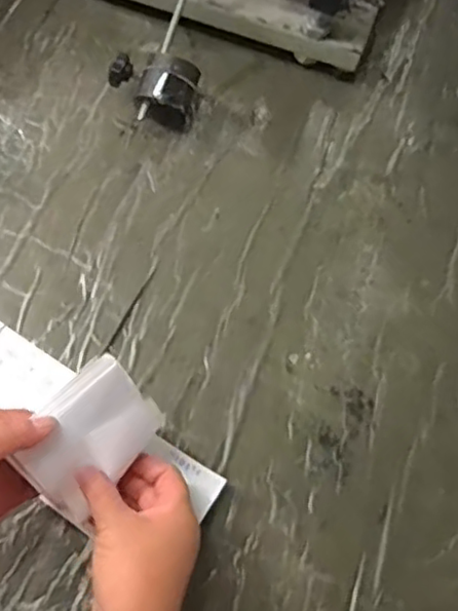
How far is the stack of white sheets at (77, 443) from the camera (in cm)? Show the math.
Edge pixels: (130, 377), (41, 497)
Physical span ~ 10.5 cm
Span in pixels = sqrt((130 - 41)**2 + (497 - 377)**2) = 149 px
Focal length ~ 650 px
Depth = focal length * physical span / span in pixels = 650 * 10.5 / 149 = 45.8 cm
